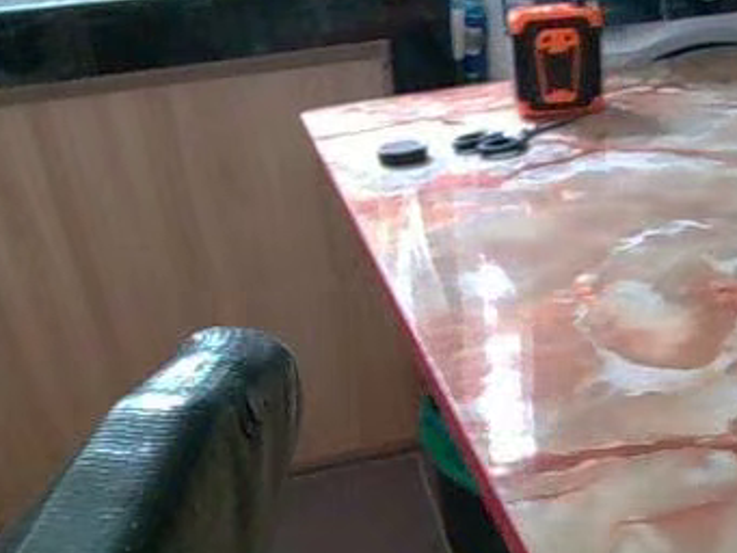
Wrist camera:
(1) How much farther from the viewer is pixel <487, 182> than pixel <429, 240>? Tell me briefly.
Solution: by 8.8 centimetres
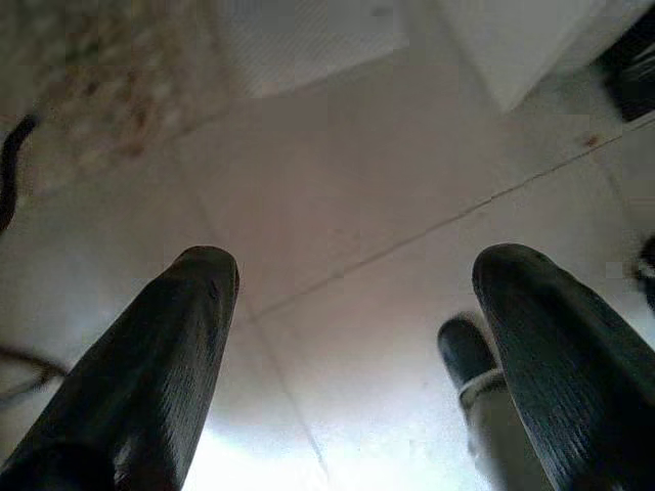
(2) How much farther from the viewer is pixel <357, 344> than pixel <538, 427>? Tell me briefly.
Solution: by 57.4 centimetres
